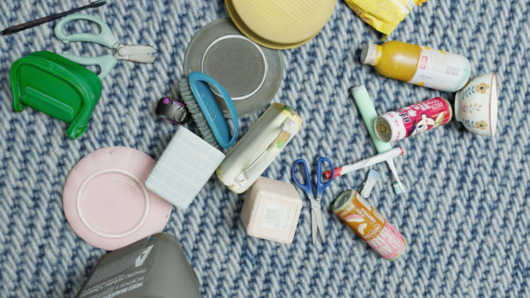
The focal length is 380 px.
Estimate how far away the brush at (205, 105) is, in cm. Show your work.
Edge pixels: (192, 72), (231, 146)
Real size parallel to the image plane ≈ 14.3 cm
Apparent size = √((231 - 192)² + (146 - 72)²) = 84 px
Distance = focal length · real size / apparent size = 380 · 14.3 / 84 = 64.7 cm
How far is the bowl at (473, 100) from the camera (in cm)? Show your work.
Edge pixels: (484, 73), (484, 135)
Real size parallel to the image plane ≈ 11.3 cm
Apparent size = 135 - 73 = 62 px
Distance = focal length · real size / apparent size = 380 · 11.3 / 62 = 69.3 cm
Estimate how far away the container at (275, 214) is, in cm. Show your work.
Edge pixels: (278, 180), (263, 238)
Real size parallel to the image plane ≈ 10.5 cm
Apparent size = √((278 - 263)² + (238 - 180)²) = 60 px
Distance = focal length · real size / apparent size = 380 · 10.5 / 60 = 66.5 cm
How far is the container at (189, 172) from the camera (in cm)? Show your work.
Edge pixels: (203, 139), (164, 199)
Real size parallel to the image plane ≈ 12.0 cm
Apparent size = √((203 - 164)² + (199 - 139)²) = 72 px
Distance = focal length · real size / apparent size = 380 · 12.0 / 72 = 63.3 cm
